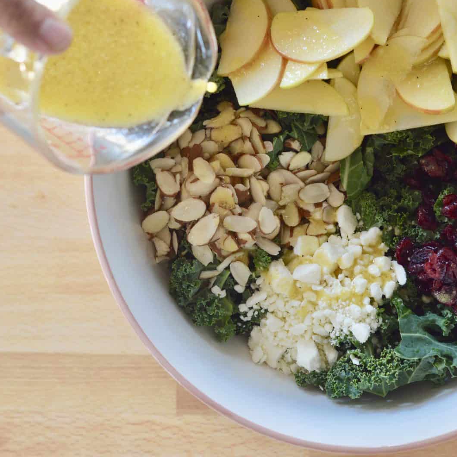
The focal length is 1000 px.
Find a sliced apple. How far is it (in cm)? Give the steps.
Location: (319, 32)
Endpoints: (272, 39), (372, 23)
Size in pixels = sqrt((372 - 272)^2 + (39 - 23)^2) = 101 px
Real size: about 5.8 cm
Distance = focal length * real size / size in pixels = 1000 * 5.8 / 101 = 57.4 cm
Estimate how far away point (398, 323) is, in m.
0.596
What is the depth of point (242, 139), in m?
0.595
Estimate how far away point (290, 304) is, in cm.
59.4
